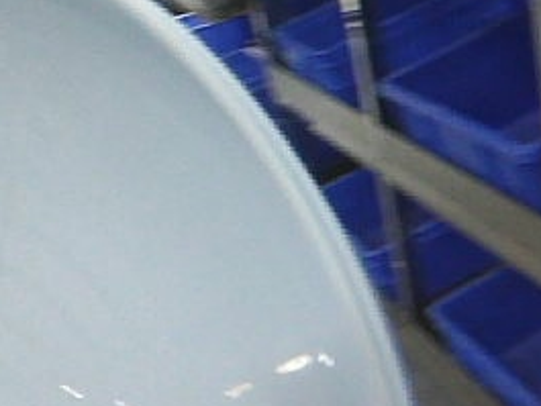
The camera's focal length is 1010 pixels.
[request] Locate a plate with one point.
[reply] x=33, y=372
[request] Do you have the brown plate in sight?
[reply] no
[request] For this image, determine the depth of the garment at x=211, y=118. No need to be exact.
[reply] not in this picture
